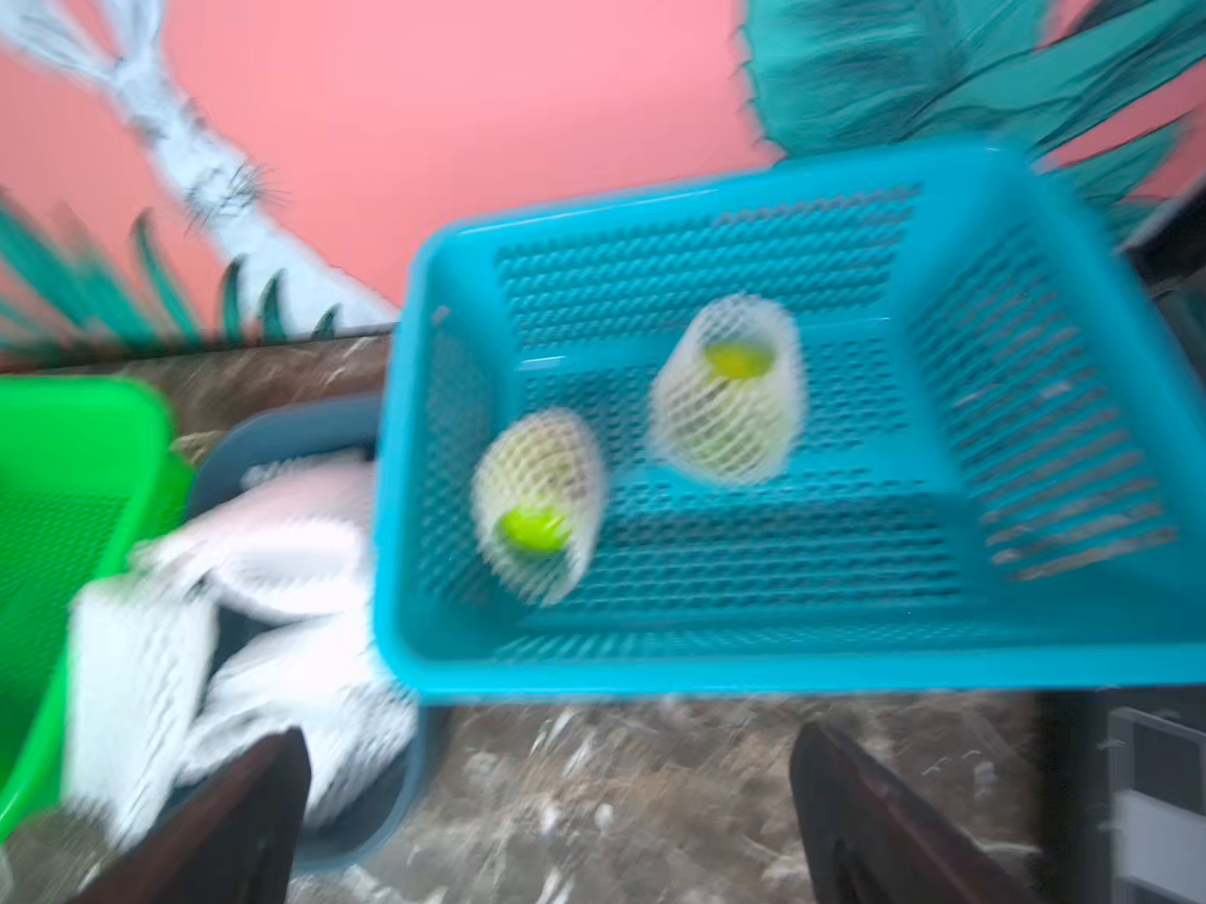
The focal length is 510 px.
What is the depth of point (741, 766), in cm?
28.1
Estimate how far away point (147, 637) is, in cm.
23.7
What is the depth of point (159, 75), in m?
0.304
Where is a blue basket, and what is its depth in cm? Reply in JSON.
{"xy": [1006, 526], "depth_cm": 28.5}
